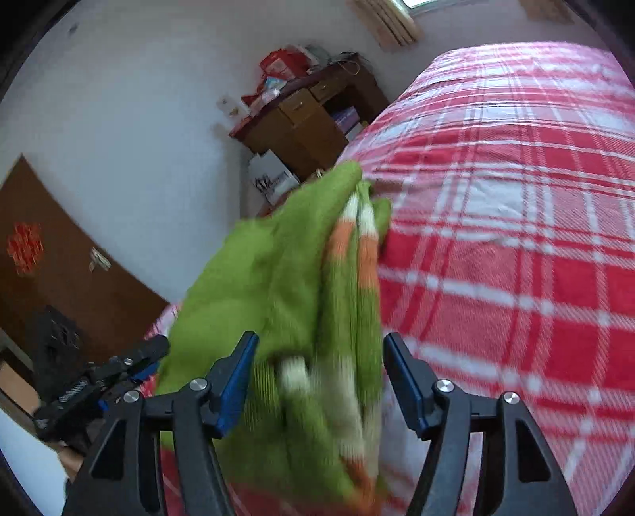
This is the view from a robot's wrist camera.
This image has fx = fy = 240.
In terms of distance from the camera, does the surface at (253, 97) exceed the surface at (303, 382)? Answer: Yes
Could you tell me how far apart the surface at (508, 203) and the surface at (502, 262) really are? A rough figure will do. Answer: 2 inches
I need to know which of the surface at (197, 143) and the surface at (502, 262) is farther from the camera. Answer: The surface at (197, 143)
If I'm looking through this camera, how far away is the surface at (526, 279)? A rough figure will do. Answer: 3 inches
